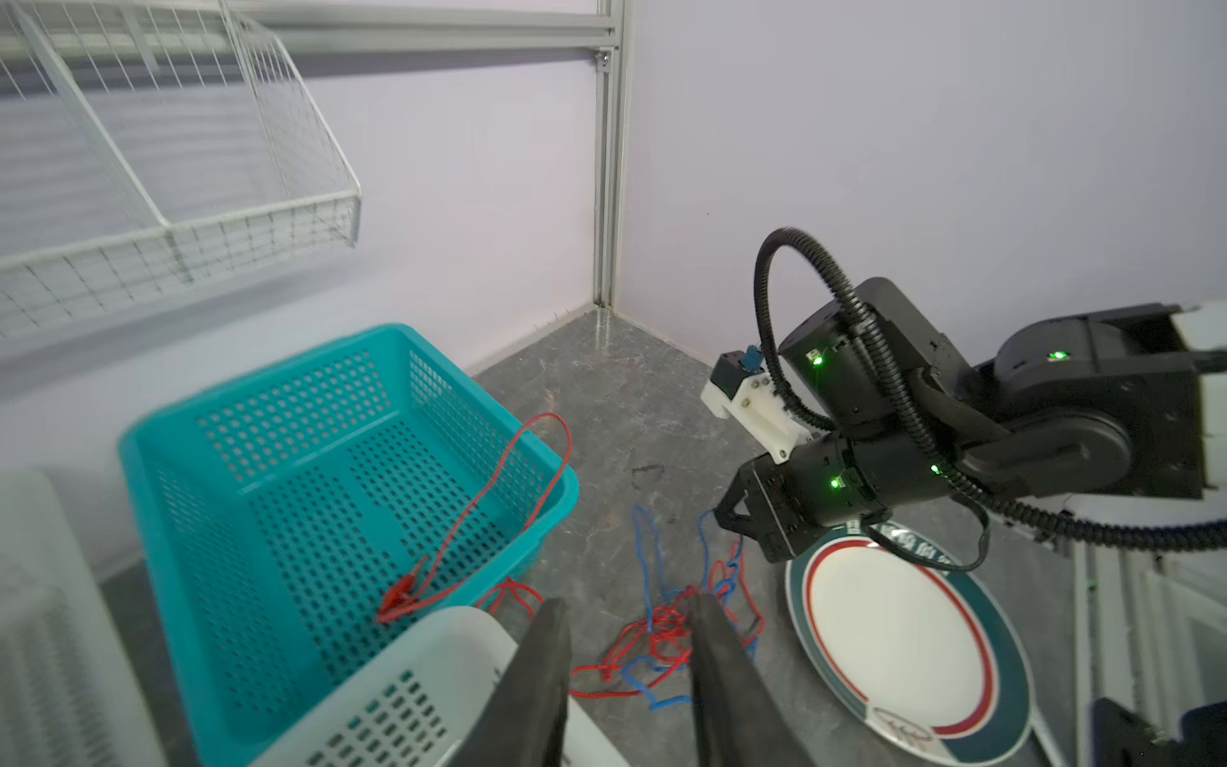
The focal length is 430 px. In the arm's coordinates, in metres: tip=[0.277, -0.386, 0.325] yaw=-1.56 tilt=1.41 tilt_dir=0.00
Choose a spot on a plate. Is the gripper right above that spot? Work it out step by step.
Plate: at (909, 640)
Where the gripper would land: below the image
Gap right in the image: about 0.277 m
Gap up in the image: about 0.135 m
Image right, in the arm's axes = (cos(yaw), sin(yaw)) = (cos(-1.56), sin(-1.56)) = (0.011, -1.000)
Image up, in the arm's axes = (-sin(yaw), cos(yaw)) = (1.000, 0.011)
Move = gap right * image right + gap up * image up = 0.277 * (0.011, -1.000) + 0.135 * (1.000, 0.011) = (0.138, -0.276) m
New position = tip + move = (0.277, -0.386) + (0.138, -0.276) = (0.415, -0.662) m
Distance to move = sqrt(0.138^2 + (-0.276)^2) = 0.309 m
Lined up (within 0.02 m)? 0.309 >= 0.02, so no
